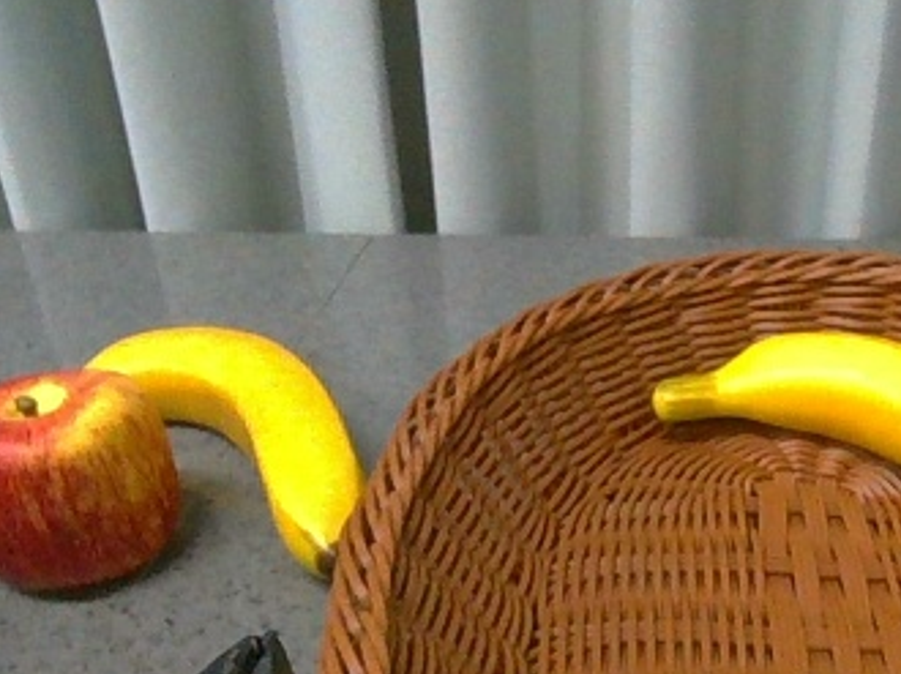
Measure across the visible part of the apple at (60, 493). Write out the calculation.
True size ~ 6.8 cm
Endpoints: (34, 376), (80, 584)
Size in the image = sqrt((80 - 34)**2 + (584 - 376)**2) = 213 px
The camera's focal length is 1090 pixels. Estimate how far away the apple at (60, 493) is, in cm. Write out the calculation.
Depth = focal length * true size / size in the image = 1090 * 6.8 / 213 = 34.8 cm
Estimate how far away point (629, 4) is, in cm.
58.1
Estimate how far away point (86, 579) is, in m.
0.341
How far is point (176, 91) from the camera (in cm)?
61.0
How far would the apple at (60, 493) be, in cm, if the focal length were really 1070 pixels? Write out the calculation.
Depth = focal length * true size / size in the image = 1070 * 6.8 / 213 = 34.2 cm
